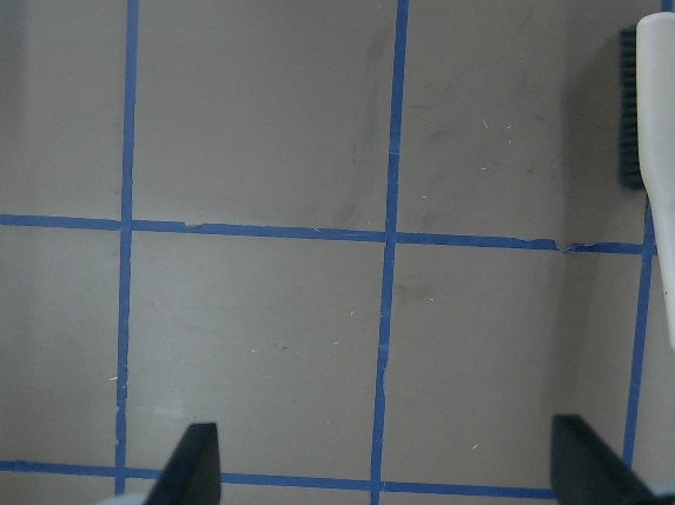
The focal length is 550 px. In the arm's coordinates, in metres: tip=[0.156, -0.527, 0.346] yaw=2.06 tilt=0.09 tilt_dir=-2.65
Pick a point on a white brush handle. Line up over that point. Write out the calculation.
White brush handle: at (661, 32)
Going straight down, the gripper lands at: (357, 293)
Error right in the image ≈ 0.250 m
Error up in the image ≈ 0.215 m
Image right, in the arm's axes = (cos(yaw), sin(yaw)) = (cos(2.06), sin(2.06)) = (-0.470, 0.883)
Image up, in the arm's axes = (-sin(yaw), cos(yaw)) = (-0.883, -0.470)
Move = error right × image right + error up × image up = 0.250 × (-0.470, 0.883) + 0.215 × (-0.883, -0.470) = (-0.307, 0.120) m
New position = tip + move = (0.156, -0.527) + (-0.307, 0.120) = (-0.151, -0.407) m
Length of the move = √((-0.307)² + 0.120²) = 0.330 m
Already lined up (within 0.02 m)? 0.330 ≥ 0.02, so no
